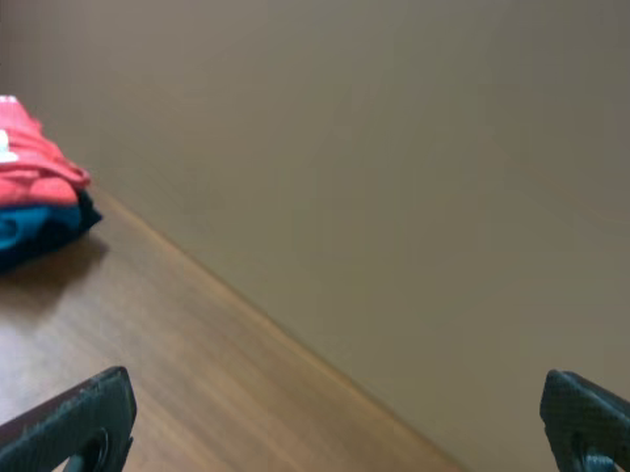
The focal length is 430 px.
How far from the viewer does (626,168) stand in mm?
409

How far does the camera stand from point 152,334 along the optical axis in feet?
1.947

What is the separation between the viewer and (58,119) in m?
0.847

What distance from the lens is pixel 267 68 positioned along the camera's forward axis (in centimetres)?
58.9

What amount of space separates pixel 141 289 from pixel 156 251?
0.103 meters

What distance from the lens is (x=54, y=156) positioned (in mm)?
609

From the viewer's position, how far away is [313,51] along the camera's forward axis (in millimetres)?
549

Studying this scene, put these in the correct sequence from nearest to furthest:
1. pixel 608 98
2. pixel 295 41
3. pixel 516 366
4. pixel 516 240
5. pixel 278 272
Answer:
pixel 608 98 → pixel 516 240 → pixel 516 366 → pixel 295 41 → pixel 278 272

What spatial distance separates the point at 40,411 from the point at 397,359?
1.903ft

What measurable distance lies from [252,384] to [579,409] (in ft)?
1.822

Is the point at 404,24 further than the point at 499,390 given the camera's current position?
No

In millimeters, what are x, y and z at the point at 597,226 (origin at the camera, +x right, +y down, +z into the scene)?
(306, -11, 436)

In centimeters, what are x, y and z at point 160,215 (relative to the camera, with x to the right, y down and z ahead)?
(-27.2, -3.6, 77.7)

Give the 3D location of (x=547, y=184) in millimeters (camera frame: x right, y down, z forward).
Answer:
(257, -57, 450)

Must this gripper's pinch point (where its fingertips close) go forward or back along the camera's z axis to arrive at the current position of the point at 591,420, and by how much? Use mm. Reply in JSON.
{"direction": "back", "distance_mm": 20}

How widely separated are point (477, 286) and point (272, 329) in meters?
0.333

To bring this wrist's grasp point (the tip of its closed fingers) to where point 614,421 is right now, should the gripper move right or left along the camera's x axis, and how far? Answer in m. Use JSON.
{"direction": "right", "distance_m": 0.044}

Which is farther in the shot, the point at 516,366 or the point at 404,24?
the point at 516,366

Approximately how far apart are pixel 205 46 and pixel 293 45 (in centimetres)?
15.1

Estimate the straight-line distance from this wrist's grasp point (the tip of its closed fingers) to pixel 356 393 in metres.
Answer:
0.593

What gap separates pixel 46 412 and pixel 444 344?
55.1 centimetres

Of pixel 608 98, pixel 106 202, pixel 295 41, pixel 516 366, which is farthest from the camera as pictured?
pixel 106 202

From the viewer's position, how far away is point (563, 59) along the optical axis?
0.412 metres

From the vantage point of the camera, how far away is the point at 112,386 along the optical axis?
0.089 metres

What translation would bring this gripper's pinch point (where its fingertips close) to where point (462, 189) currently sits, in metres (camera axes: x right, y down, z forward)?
(0.170, -0.091, 0.404)

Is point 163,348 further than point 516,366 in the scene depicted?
Yes

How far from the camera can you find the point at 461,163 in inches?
19.34
